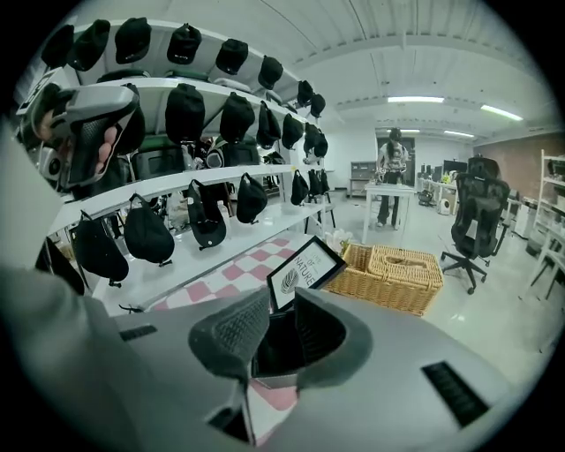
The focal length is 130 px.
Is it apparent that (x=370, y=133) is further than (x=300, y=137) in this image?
Yes

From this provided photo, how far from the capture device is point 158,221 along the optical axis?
335 millimetres

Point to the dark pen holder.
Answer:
(278, 349)

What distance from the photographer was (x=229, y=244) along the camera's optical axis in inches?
27.72

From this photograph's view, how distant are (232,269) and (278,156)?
139.5 centimetres

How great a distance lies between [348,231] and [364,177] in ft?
9.402

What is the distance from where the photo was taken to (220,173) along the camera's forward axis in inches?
21.11

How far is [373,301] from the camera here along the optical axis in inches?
9.78

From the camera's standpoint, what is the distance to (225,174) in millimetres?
556

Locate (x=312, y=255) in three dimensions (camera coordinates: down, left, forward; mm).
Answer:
(87, -82, 346)

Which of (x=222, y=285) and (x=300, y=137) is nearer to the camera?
(x=222, y=285)

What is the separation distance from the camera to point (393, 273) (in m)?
0.222

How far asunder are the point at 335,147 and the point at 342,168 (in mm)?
743

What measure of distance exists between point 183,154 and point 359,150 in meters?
4.731

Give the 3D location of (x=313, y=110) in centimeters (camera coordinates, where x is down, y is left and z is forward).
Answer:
(-111.5, -32.0, 106.3)

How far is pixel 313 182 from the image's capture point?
1.111m

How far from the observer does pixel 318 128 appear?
1093 millimetres

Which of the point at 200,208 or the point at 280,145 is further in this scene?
the point at 280,145
